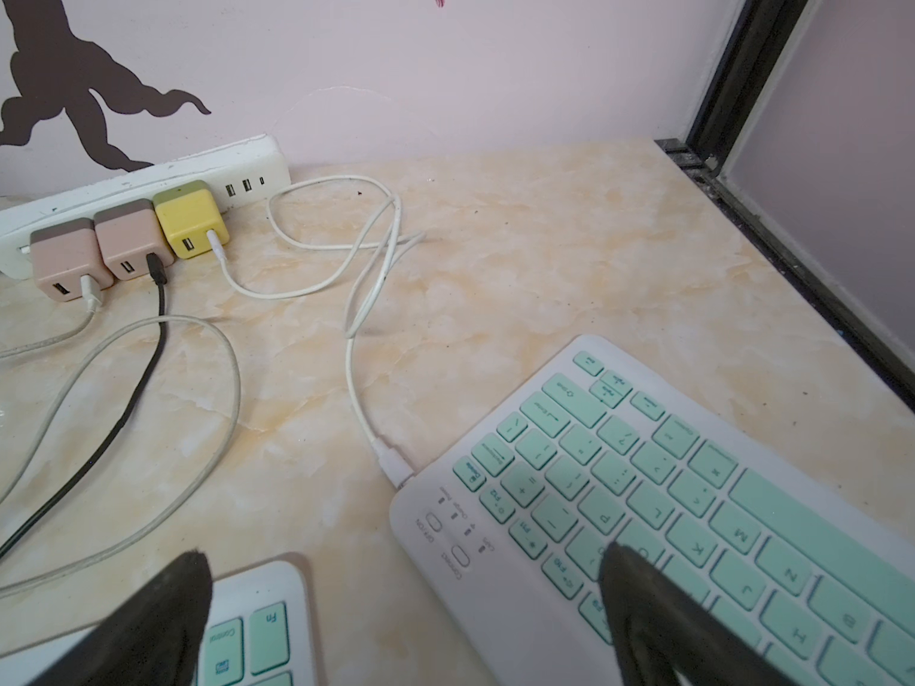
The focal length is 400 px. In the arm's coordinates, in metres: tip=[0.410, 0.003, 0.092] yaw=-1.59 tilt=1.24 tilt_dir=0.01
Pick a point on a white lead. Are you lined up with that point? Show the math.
White lead: at (390, 463)
Where the gripper would land, going straight down: (422, 646)
Gap right in the picture ~ -0.013 m
Gap up in the picture ~ 0.070 m
Picture right, in the arm's axes = (cos(yaw), sin(yaw)) = (cos(-1.59), sin(-1.59)) = (-0.019, -1.000)
Picture up, in the arm's axes = (-sin(yaw), cos(yaw)) = (1.000, -0.019)
Move = gap right * picture right + gap up * picture up = -0.013 * (-0.019, -1.000) + 0.070 * (1.000, -0.019) = (0.070, 0.012) m
Goal = tip + move = (0.410, 0.003) + (0.070, 0.012) = (0.480, 0.015) m
Distance to move = sqrt(0.070**2 + 0.012**2) = 0.071 m
Lined up (within 0.02 m)? 0.071 >= 0.02, so no
